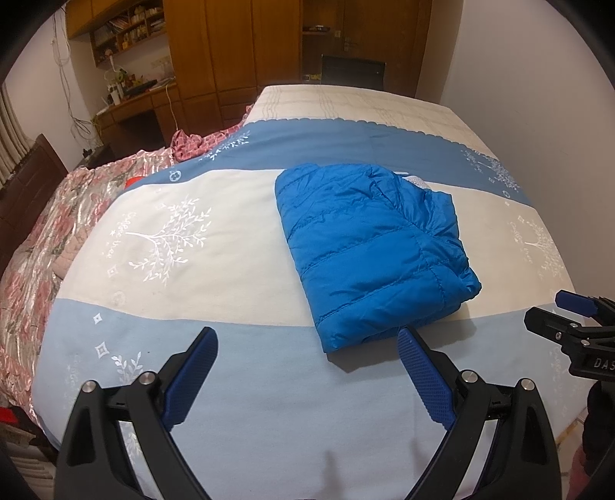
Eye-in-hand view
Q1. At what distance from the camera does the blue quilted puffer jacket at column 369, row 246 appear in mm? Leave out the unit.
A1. 270

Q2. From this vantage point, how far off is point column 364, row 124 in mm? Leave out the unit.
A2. 642

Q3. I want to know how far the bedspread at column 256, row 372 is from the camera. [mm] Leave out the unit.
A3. 271

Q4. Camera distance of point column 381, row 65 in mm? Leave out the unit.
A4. 1117

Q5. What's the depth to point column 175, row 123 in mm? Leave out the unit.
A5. 1778

